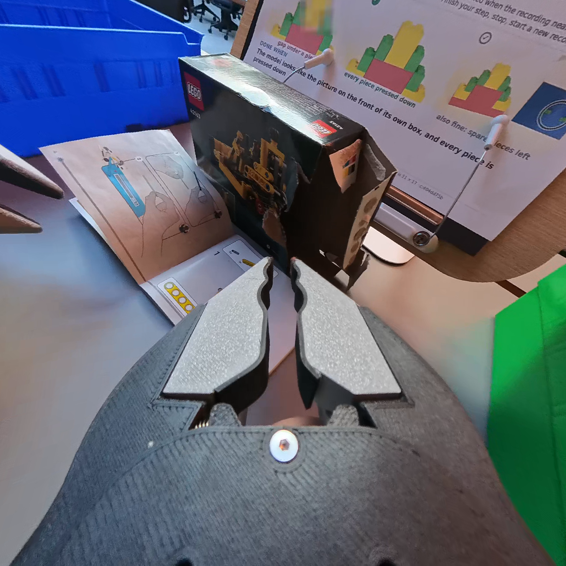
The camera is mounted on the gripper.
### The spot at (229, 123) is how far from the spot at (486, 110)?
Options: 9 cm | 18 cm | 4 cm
18 cm

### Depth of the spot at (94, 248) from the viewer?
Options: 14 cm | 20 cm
20 cm

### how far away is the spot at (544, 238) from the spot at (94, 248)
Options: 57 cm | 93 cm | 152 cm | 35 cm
35 cm

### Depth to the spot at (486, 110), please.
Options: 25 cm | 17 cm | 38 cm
17 cm

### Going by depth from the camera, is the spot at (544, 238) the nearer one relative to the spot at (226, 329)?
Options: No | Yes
No

